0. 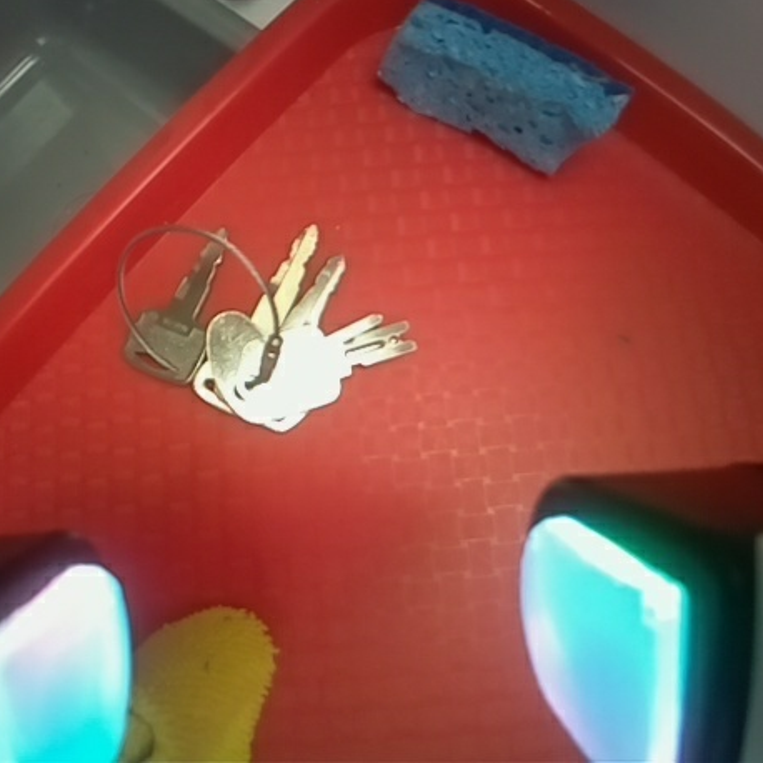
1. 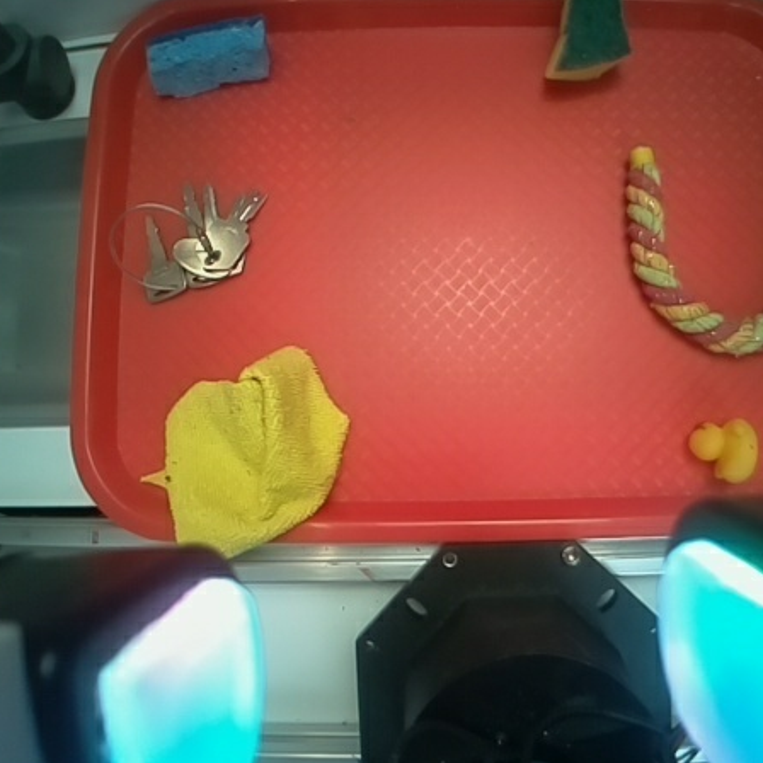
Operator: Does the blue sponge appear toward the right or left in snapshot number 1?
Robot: left
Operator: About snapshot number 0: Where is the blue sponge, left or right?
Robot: right
